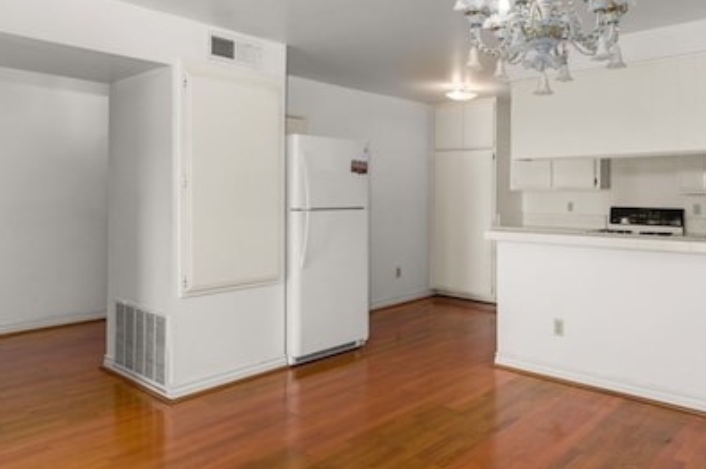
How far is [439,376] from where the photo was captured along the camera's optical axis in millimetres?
3999

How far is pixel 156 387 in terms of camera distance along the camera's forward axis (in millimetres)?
3937

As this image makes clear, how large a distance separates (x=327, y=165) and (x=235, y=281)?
1.16 meters

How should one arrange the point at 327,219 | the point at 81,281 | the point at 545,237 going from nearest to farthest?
the point at 545,237 → the point at 327,219 → the point at 81,281

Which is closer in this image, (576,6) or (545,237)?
(576,6)

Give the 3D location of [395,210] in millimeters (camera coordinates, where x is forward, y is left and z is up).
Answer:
(6474, -529, 299)

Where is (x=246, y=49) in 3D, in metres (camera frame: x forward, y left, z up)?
(4.04, 0.75, 1.36)

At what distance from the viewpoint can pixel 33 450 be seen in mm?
3200

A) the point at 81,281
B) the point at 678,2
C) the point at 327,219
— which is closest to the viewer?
the point at 678,2

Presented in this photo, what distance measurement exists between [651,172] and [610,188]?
0.43m

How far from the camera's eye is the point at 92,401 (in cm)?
387

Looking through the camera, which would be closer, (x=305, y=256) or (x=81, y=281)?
(x=305, y=256)

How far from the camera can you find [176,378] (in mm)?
3819

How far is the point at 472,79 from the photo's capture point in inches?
203

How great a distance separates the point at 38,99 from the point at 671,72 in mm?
5700

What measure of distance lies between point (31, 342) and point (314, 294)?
8.88 feet

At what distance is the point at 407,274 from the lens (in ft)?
21.8

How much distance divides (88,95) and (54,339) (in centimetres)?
246

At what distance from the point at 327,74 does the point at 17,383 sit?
342 cm

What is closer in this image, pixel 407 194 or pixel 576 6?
pixel 576 6

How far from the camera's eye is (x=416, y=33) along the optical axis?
3746mm

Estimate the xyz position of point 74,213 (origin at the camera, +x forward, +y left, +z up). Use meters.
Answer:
(6.08, 2.79, 0.24)

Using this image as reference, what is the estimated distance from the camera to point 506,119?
6108 millimetres
